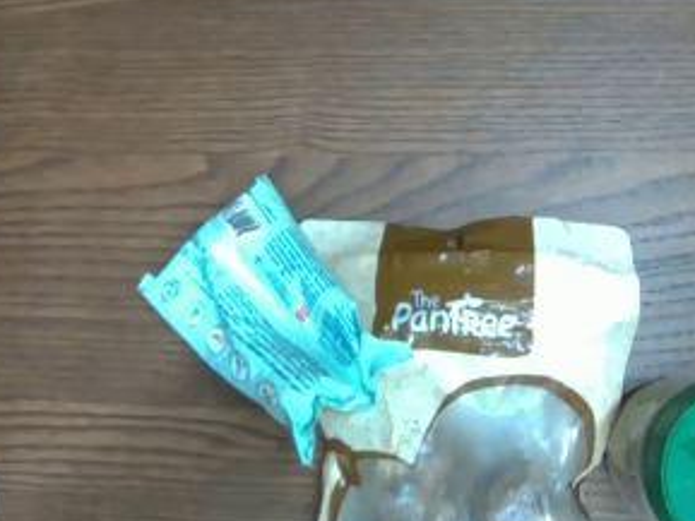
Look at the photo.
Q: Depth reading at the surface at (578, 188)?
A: Depth: 0.367 m.
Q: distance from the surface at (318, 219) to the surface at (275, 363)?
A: Best guess: 0.088 m.
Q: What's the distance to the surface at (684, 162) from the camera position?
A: Approximately 0.364 m.
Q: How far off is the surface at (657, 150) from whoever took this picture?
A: Looks like 0.366 m.
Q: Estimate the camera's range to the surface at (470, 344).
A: About 0.335 m.
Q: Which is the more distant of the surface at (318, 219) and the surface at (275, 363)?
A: The surface at (318, 219) is farther.
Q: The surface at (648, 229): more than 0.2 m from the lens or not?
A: yes
